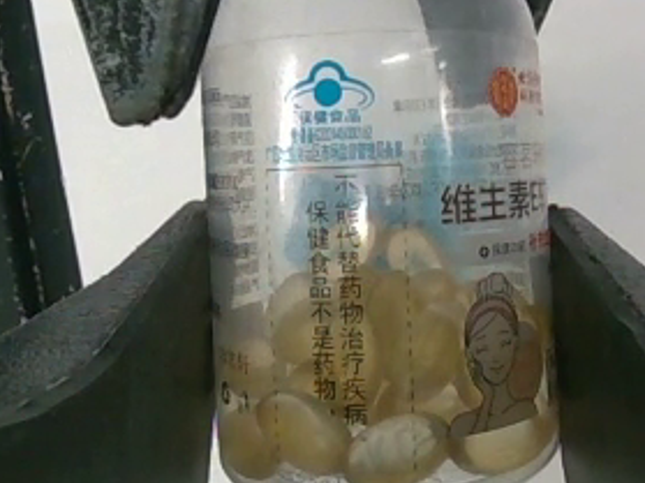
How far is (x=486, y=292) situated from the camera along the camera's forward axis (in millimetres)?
117

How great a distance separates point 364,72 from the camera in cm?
11.3

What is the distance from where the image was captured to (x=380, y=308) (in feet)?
0.37

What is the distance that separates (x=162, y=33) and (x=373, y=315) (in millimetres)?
43

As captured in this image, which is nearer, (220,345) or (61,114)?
(220,345)

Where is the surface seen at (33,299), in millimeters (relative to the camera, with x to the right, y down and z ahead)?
(-139, 27, 456)

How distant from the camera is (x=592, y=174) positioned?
17.09 inches

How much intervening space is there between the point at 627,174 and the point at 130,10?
0.36 m

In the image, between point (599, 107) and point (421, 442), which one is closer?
point (421, 442)

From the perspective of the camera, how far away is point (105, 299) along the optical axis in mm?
105

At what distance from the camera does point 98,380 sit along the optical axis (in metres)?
0.08

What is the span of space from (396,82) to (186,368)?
43 mm

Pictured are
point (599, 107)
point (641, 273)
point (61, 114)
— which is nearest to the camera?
point (641, 273)

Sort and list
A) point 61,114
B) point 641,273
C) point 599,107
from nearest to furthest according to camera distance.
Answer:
point 641,273 → point 599,107 → point 61,114

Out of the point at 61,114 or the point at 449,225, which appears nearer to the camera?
the point at 449,225

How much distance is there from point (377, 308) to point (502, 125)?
29mm

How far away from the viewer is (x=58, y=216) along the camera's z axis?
0.46 meters

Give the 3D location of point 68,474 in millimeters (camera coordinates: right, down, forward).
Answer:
(-20, 18, 76)

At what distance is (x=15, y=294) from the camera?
452mm

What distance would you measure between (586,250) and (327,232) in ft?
0.12

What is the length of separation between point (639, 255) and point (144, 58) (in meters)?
0.36

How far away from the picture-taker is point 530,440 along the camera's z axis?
4.73 inches

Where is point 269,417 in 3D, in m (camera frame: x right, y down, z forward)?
(-0.006, 0.022, 0.119)
